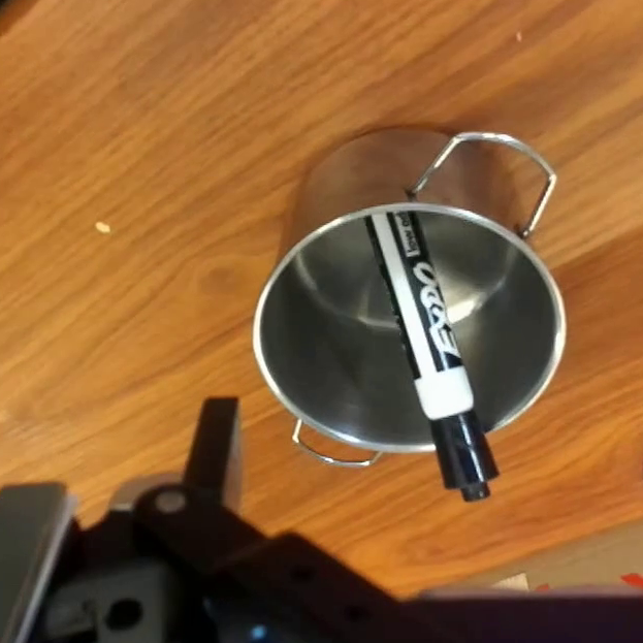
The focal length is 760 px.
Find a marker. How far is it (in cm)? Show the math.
Location: (411, 278)
Edges: (409, 362), (458, 347)
Size in the image = √((458 − 409)² + (362 − 347)²) = 51 px
Actual size ≈ 1.6 cm
Depth = focal length × actual size ÷ size in the image = 760 × 1.6 ÷ 51 = 23.8 cm
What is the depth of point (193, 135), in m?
0.274
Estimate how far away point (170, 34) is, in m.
0.254
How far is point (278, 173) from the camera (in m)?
0.280
